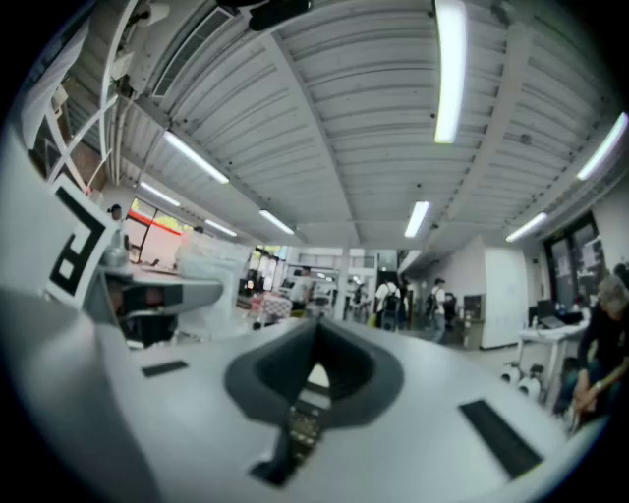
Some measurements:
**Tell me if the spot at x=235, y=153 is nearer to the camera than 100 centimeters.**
No.

